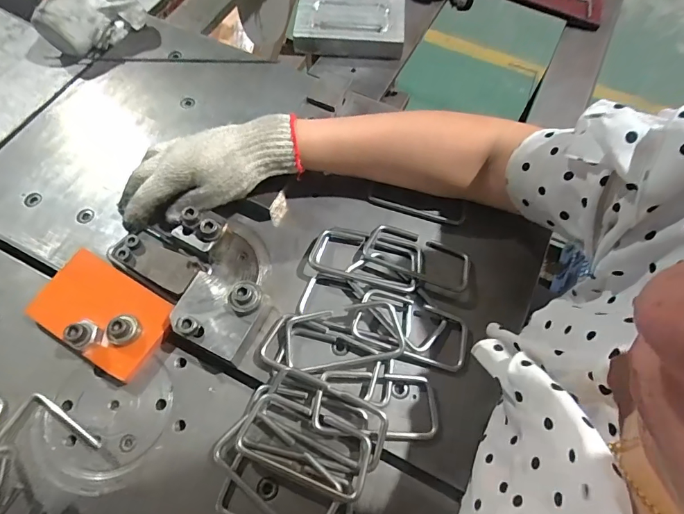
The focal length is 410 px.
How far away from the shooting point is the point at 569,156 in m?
0.318

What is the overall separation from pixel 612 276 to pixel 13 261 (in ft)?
1.782

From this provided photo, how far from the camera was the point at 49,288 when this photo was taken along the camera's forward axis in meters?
0.387

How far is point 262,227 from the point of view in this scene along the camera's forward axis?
0.432 m

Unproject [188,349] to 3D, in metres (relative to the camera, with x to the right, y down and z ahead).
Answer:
(-0.140, 0.084, 0.376)

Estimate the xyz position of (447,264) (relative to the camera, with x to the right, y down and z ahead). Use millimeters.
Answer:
(107, 7, 419)

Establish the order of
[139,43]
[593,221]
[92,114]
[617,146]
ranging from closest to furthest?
[617,146] → [593,221] → [92,114] → [139,43]

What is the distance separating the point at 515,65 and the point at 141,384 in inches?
80.19

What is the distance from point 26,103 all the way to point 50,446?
417mm

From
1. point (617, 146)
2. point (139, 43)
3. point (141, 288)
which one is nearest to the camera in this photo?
point (617, 146)

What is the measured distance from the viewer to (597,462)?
0.212 m

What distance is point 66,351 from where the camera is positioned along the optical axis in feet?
1.217

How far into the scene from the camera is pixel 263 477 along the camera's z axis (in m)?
0.333

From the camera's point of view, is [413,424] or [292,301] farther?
[292,301]

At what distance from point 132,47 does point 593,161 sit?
57.7cm

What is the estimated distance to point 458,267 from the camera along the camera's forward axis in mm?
416

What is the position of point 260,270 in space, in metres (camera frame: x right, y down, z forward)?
(-0.082, 0.014, 0.412)

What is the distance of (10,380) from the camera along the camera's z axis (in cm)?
36.3

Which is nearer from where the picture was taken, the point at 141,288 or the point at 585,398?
the point at 585,398

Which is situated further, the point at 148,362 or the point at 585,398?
the point at 148,362

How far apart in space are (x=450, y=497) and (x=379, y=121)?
34.2 centimetres

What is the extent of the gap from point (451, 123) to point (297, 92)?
21.9cm

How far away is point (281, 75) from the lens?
53.9 cm
